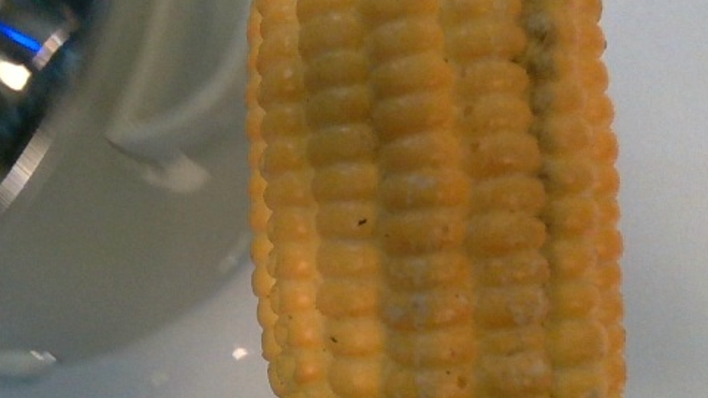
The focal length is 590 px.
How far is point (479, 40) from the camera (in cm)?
6.3
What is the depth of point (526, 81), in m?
0.063
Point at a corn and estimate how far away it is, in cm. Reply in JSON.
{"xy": [435, 248], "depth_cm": 6.2}
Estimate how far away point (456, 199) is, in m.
0.062
